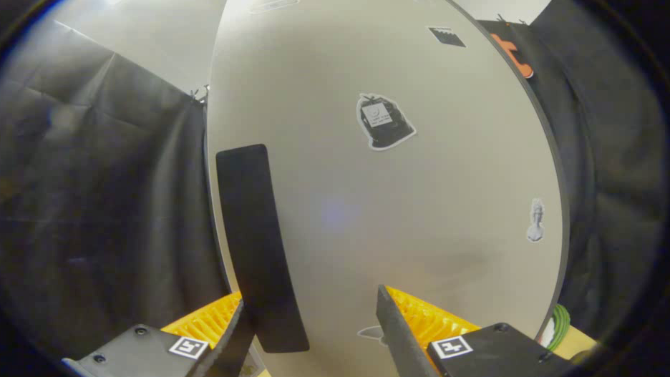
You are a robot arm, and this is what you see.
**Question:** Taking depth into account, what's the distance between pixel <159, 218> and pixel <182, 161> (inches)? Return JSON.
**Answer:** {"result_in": 11.3}

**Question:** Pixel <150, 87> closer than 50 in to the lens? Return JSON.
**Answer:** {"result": true}

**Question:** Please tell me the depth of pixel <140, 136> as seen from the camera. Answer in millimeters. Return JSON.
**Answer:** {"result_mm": 576}

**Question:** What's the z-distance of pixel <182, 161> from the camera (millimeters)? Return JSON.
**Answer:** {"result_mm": 771}

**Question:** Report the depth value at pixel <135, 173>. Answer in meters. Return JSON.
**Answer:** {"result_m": 0.550}

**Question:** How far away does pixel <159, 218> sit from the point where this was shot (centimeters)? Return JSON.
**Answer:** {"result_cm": 60.6}

